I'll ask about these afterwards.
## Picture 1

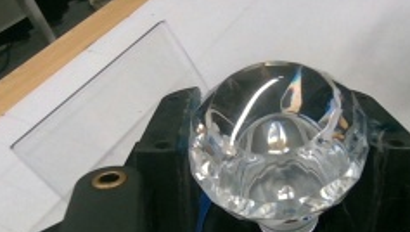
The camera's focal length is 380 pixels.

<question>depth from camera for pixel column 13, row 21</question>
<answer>173.2 centimeters.</answer>
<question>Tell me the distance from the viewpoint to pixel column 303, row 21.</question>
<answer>That's 42.5 centimeters.</answer>
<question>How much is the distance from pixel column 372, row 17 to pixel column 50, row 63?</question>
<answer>My estimate is 39.1 centimeters.</answer>
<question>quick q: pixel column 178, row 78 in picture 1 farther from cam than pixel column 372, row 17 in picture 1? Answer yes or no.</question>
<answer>no</answer>
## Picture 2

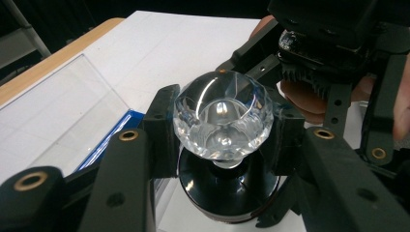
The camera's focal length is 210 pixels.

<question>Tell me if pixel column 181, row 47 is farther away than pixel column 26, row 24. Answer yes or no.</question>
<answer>no</answer>
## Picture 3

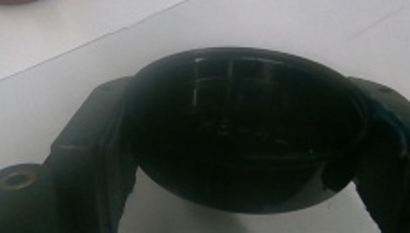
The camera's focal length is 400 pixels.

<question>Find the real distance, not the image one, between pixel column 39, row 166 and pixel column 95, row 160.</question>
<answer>It's about 1.0 centimeters.</answer>
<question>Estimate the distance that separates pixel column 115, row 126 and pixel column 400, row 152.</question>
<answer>The distance is about 5.5 centimeters.</answer>
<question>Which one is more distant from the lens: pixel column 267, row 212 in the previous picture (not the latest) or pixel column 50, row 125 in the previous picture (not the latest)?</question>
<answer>I think pixel column 50, row 125 in the previous picture (not the latest).</answer>
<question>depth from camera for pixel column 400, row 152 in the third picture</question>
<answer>The depth is 7.5 centimeters.</answer>
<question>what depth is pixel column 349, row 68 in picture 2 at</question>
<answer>It's about 10.9 centimeters away.</answer>
